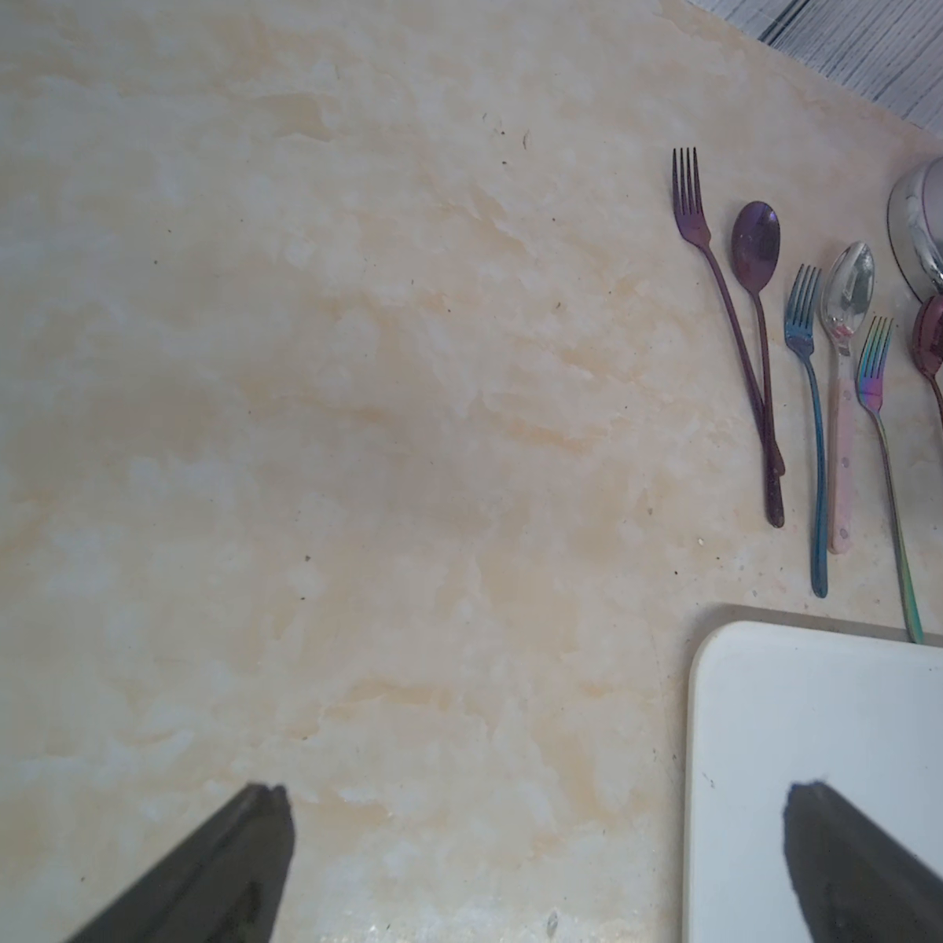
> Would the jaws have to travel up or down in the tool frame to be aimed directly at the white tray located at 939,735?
Down.
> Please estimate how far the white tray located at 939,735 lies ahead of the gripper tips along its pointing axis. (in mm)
163 mm.
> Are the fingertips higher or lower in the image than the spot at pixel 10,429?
Lower.
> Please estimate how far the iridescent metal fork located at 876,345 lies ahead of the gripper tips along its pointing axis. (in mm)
316 mm.
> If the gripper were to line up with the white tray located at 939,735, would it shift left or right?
Right.
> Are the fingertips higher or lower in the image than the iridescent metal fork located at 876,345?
Lower.
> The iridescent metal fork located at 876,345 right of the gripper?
Yes.
